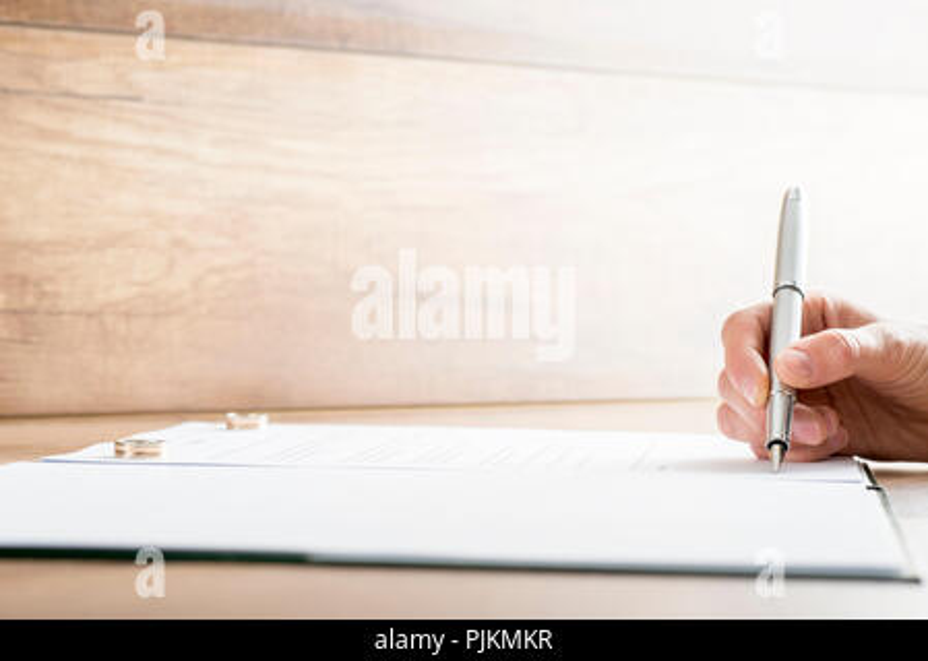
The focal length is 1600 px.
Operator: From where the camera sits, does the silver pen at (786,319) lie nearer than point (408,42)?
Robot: yep
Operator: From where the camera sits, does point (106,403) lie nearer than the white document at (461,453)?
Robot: nope
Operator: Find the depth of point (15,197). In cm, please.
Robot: 91.8
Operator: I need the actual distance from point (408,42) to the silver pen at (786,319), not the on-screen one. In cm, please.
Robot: 37.4
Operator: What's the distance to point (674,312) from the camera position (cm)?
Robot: 103.5
